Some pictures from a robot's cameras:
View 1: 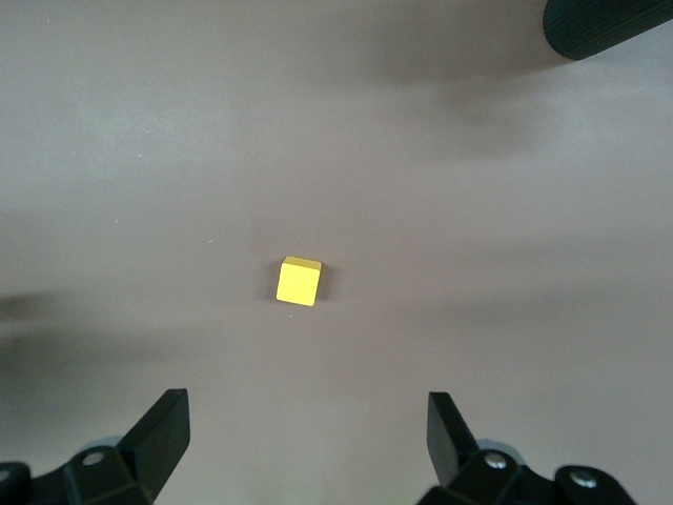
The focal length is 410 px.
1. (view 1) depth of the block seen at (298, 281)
About 52.3 centimeters
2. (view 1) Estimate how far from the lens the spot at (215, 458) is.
About 63.0 centimeters
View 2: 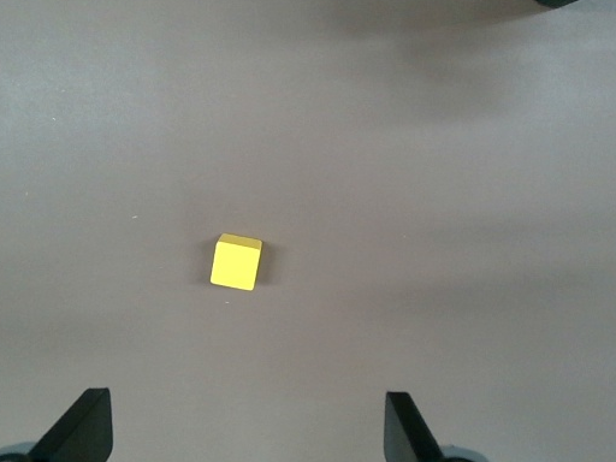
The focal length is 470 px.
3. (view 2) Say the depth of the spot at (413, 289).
About 58.8 centimeters
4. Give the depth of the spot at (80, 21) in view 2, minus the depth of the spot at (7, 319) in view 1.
-7.8 centimeters
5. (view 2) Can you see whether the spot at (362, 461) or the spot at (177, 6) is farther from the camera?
The spot at (362, 461)
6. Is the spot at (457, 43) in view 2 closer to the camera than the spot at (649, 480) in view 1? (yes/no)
Yes
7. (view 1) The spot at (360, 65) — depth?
About 52.0 centimeters
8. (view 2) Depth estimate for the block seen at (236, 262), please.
About 51.9 centimeters
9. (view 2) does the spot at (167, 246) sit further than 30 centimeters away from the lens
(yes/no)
Yes
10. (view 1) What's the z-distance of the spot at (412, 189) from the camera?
About 55.0 centimeters
